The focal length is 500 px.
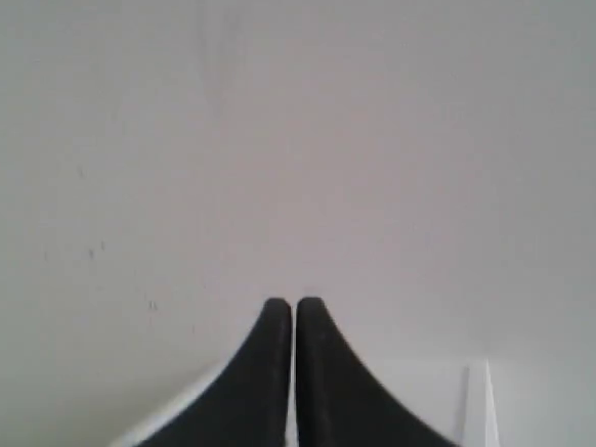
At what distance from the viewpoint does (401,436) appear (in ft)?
0.22

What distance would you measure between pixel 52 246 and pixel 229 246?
0.781 feet

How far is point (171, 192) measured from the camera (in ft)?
1.91

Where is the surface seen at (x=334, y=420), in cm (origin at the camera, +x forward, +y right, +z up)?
(7.1, 0.5, -2.7)

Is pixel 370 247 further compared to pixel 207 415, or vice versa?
pixel 370 247

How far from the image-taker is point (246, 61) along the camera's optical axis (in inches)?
20.63

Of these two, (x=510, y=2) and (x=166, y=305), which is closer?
(x=510, y=2)

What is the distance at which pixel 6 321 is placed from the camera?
2.258 feet

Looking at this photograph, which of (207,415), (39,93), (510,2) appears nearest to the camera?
(207,415)

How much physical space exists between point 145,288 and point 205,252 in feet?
0.32

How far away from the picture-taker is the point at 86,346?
26.23 inches

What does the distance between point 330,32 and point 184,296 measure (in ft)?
1.13

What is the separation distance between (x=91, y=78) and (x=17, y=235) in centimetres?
23.1

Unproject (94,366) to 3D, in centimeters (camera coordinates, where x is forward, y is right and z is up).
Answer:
(66.9, -26.3, -18.5)

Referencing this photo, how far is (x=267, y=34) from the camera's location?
51.1cm

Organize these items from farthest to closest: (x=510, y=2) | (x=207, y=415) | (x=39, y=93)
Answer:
(x=39, y=93)
(x=510, y=2)
(x=207, y=415)

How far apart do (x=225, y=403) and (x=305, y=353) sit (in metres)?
0.02

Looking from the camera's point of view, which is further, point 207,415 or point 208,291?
point 208,291

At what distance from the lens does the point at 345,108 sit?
0.51 m

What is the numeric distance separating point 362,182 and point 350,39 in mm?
143

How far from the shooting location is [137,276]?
623 millimetres

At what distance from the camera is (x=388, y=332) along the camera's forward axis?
0.55 meters

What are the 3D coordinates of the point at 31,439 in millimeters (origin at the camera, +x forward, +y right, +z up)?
(720, -368, -298)
